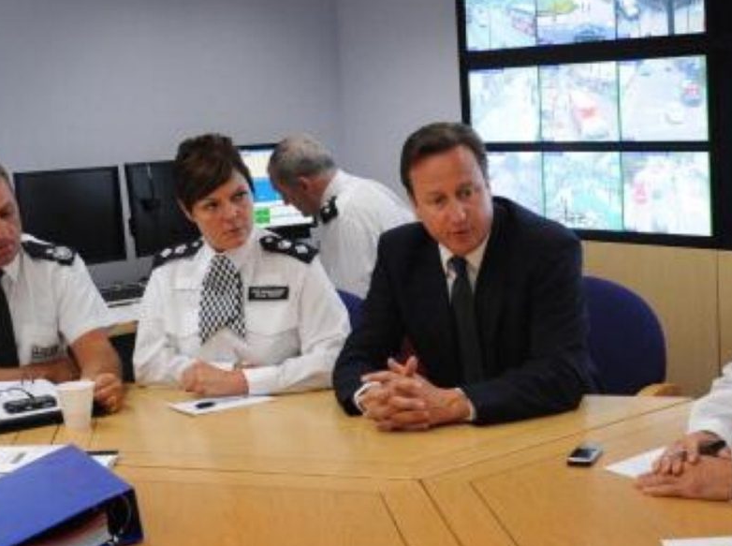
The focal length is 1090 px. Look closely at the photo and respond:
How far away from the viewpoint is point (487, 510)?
6.19 ft

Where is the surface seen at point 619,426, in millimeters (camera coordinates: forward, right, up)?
(2320, 542, -329)

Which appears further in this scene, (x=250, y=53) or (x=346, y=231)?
(x=250, y=53)

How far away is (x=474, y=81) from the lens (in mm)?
5513

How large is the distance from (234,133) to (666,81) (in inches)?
94.4

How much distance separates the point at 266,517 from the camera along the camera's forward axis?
1.93 metres

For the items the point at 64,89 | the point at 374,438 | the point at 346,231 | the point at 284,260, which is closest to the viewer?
the point at 374,438

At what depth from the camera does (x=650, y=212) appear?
4814 millimetres

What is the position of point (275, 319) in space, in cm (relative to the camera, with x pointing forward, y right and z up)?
(302, -25, -13)

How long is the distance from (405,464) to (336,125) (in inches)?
172

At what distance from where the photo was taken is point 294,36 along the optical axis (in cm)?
617

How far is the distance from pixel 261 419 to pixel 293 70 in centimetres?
390

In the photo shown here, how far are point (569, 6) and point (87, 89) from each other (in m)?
2.39

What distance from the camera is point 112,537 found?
185 centimetres

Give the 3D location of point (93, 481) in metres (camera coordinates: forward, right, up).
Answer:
(1.89, -0.47, -0.36)

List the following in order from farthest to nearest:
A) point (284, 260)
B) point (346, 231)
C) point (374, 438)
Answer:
1. point (346, 231)
2. point (284, 260)
3. point (374, 438)

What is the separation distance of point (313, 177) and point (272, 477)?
2.62 m

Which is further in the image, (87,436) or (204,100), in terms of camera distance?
(204,100)

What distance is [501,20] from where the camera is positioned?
5327mm

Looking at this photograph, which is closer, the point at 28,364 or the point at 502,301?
the point at 502,301

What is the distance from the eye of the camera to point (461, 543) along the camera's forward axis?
1.76 metres

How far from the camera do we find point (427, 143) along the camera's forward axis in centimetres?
265

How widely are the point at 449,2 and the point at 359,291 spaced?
1.90 metres
